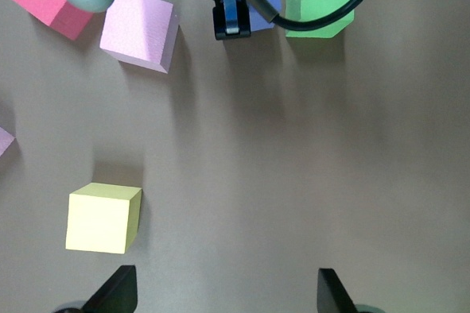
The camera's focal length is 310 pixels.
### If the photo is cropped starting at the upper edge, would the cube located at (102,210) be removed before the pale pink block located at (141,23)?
no

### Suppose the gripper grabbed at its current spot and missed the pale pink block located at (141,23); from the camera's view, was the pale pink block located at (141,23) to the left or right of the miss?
left

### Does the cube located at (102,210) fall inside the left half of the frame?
yes

